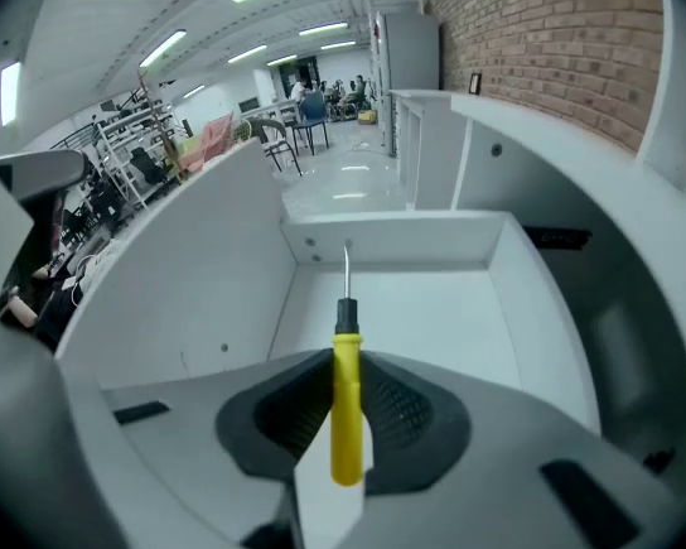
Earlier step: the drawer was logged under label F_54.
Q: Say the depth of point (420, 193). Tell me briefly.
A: Seen from the camera, point (420, 193) lies at a depth of 0.76 m.
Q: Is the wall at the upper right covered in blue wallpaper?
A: No, it's brick.
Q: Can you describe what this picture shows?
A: A gripper holds a yellow-handled tool with a thin metal tip over an open white drawer, with chairs, shelving and people in a large room behind it.
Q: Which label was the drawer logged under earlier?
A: F_54
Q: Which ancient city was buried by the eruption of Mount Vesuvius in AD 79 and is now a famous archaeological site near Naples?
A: Pompeii was buried by that eruption.
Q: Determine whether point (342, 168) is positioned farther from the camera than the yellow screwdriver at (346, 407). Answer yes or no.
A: Yes
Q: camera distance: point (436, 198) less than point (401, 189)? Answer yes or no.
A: Yes
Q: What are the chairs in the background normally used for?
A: Sitting on.
